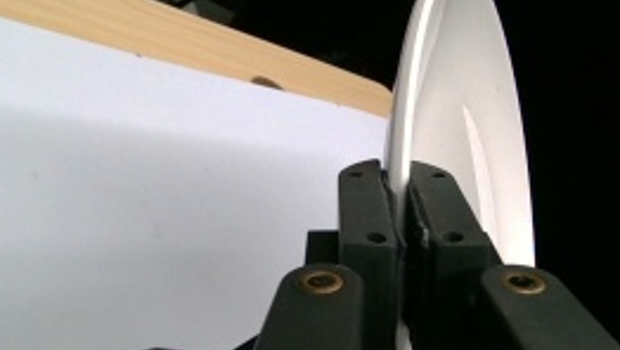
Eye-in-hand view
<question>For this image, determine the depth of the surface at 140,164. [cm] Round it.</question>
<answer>About 30 centimetres from the camera.</answer>
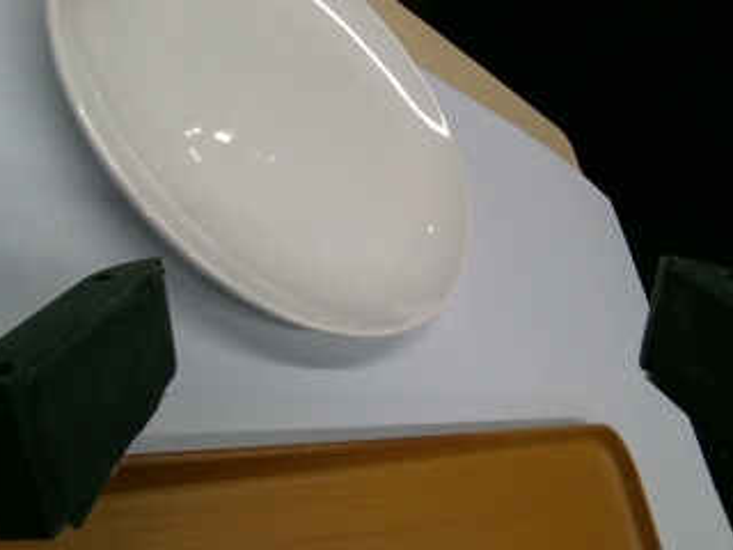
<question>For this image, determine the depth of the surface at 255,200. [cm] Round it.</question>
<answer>About 19 centimetres from the camera.</answer>
